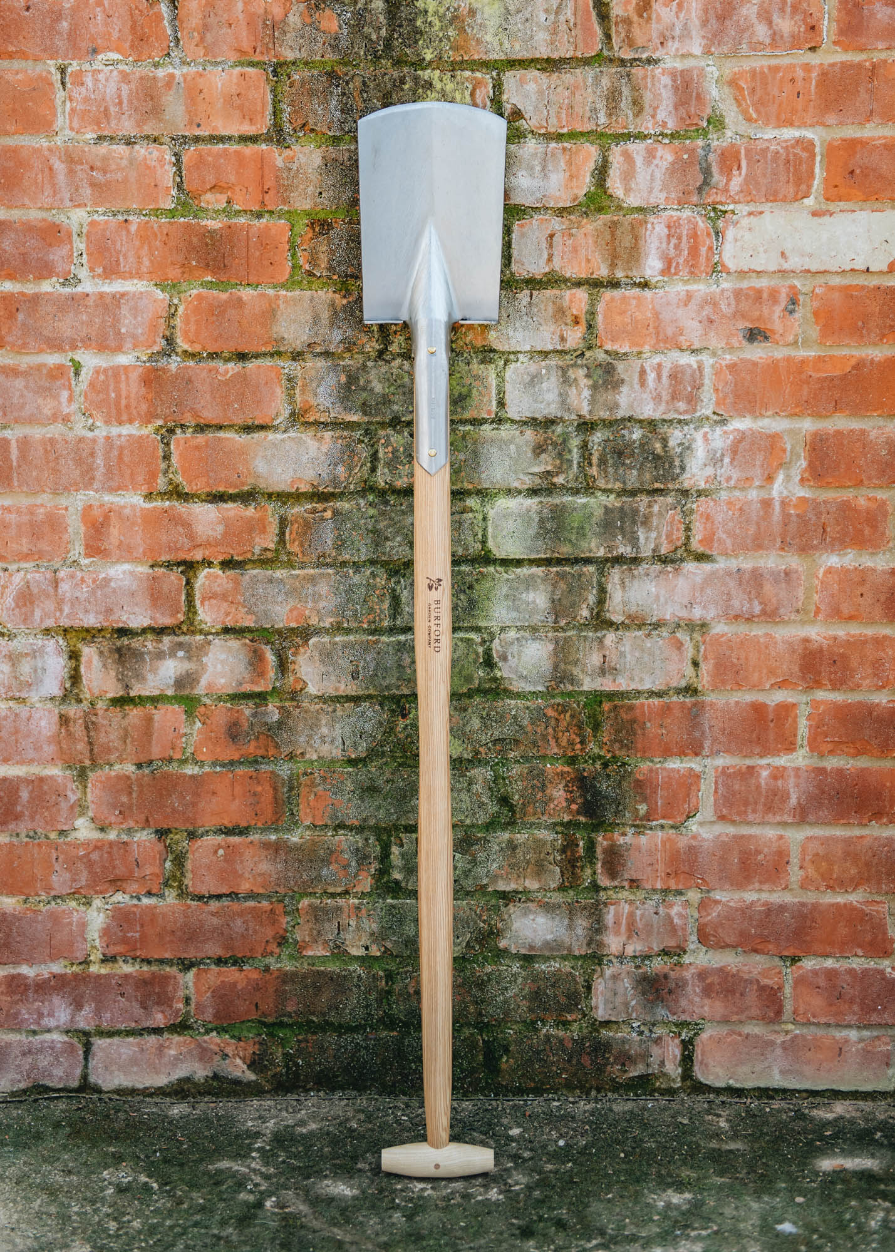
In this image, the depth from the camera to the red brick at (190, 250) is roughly 1.31 meters.
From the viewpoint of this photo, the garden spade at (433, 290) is 1.24 meters away.
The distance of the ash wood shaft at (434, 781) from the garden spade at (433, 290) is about 0.50 meters.
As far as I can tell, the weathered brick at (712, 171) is 1.29 meters from the camera.
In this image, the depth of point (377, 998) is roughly 1.37 meters.
